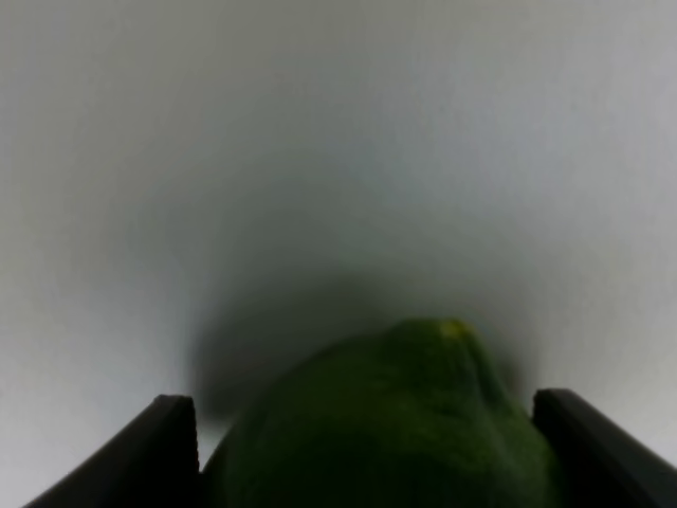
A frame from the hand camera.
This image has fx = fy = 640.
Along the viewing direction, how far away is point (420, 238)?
11.1 cm
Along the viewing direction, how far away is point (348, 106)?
10.5 cm
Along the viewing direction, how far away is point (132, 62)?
10.4 cm
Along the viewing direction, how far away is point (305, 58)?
10.3 cm
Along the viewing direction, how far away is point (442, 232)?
11.1 cm
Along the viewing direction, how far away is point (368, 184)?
10.9 cm
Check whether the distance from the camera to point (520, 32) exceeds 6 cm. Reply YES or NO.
YES
